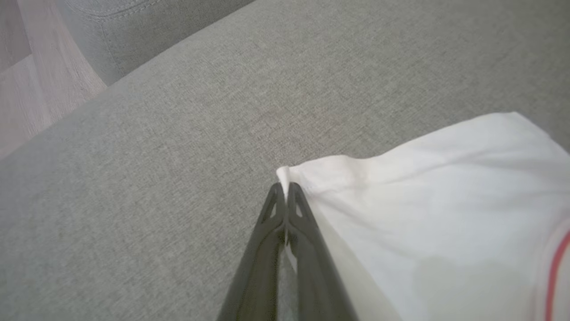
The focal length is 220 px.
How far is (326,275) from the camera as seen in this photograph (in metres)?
0.061

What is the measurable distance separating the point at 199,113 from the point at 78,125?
87 mm

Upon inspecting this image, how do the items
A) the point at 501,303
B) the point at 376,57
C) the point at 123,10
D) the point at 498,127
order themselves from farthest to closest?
the point at 123,10, the point at 376,57, the point at 498,127, the point at 501,303

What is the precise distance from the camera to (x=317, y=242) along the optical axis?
0.233ft

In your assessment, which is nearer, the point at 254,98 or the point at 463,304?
the point at 463,304

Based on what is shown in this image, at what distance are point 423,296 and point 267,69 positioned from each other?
0.135 m

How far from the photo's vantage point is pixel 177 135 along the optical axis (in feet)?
0.391

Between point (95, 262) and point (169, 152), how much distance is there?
0.209 feet

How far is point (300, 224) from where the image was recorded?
7.9 cm

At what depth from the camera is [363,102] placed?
4.49 inches

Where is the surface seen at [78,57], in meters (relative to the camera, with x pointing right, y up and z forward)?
(-0.629, 0.342, 0.625)

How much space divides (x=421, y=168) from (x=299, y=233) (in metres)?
0.067

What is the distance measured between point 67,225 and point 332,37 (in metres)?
0.182

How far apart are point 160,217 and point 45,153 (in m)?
0.102

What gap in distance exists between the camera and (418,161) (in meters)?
0.100

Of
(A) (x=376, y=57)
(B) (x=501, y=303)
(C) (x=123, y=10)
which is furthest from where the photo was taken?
(C) (x=123, y=10)

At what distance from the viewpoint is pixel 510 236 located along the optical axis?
0.086m

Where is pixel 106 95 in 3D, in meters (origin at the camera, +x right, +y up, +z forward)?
(-0.124, 0.051, 0.145)

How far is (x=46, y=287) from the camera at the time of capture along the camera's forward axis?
0.100m

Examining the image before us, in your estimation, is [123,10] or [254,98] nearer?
[254,98]

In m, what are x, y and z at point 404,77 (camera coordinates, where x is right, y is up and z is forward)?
(0.065, 0.051, 0.117)

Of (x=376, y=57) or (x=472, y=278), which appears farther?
(x=376, y=57)

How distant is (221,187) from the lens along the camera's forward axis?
107 millimetres
